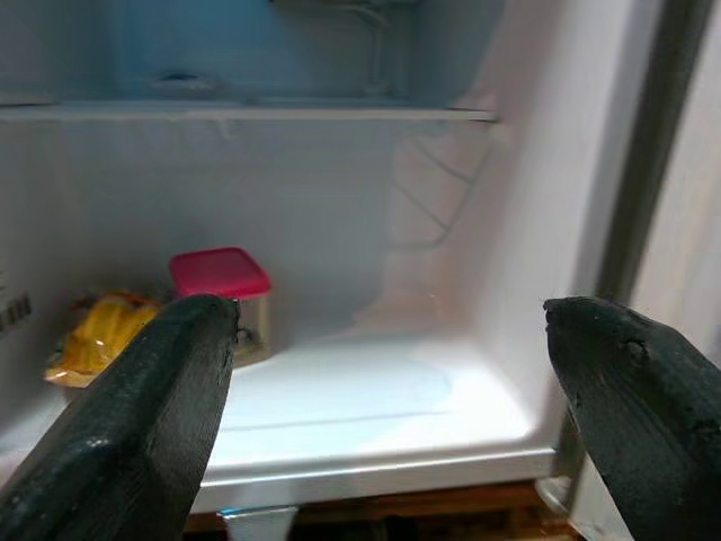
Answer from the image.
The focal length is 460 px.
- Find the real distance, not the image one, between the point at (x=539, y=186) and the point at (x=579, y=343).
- ~21.3 cm
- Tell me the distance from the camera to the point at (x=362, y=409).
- ~32.0 cm
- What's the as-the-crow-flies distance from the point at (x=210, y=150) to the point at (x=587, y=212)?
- ~29.3 cm
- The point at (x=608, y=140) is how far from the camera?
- ~22.1 cm
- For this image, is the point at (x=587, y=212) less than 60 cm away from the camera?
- Yes
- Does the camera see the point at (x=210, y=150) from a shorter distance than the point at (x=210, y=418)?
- No
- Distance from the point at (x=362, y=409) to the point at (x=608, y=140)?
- ~22.5 cm
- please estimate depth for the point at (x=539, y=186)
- ~27.9 cm
